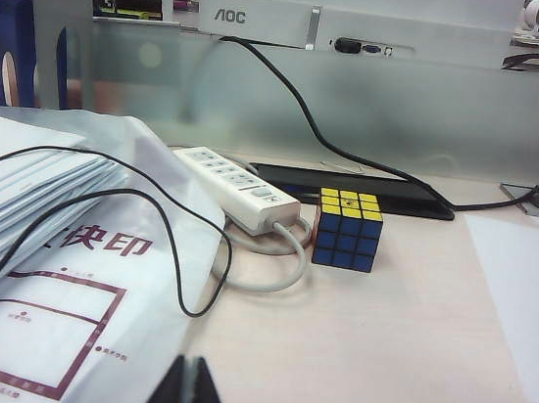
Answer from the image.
Prompt: Is the width of the colored cube above 8 cm? Write 1 for yes and 0 for no.
Response: 0

Prompt: In this picture, how far from the camera is the colored cube? Round it.
Response: roughly 42 cm

